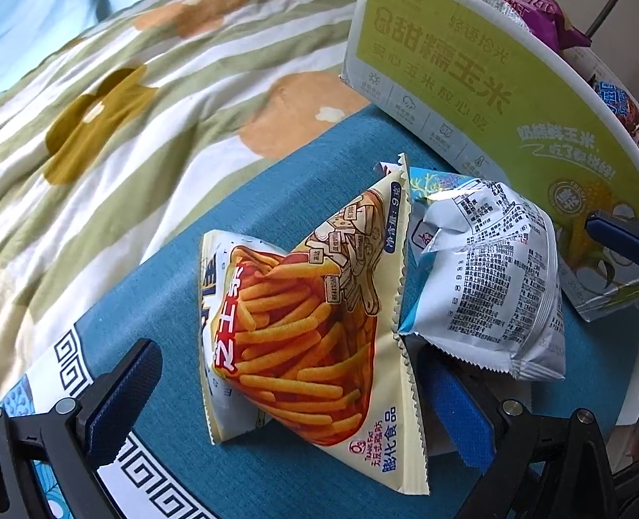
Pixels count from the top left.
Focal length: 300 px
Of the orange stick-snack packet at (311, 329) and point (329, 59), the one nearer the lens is the orange stick-snack packet at (311, 329).
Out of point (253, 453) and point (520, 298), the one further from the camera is point (253, 453).
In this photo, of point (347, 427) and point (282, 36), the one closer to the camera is point (347, 427).
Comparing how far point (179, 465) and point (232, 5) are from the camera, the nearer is point (179, 465).
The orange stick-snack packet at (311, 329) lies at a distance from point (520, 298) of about 7.5 cm.
